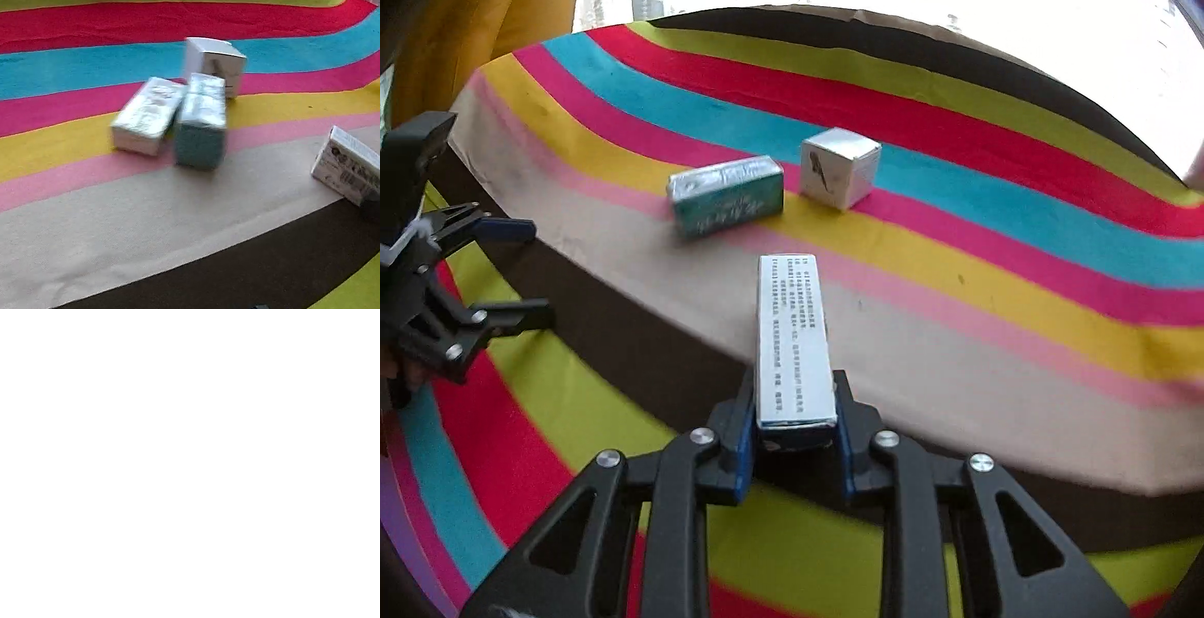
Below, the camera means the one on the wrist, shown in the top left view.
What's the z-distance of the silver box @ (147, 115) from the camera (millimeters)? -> 167 millimeters or so.
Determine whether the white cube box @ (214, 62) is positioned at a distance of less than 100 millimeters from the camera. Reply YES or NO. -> NO.
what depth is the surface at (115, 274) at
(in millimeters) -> Roughly 106 millimeters from the viewpoint.
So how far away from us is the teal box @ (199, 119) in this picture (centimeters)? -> Roughly 15.2 centimeters.
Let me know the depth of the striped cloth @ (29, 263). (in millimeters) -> Approximately 100 millimeters.
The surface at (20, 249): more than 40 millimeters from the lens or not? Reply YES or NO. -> YES.
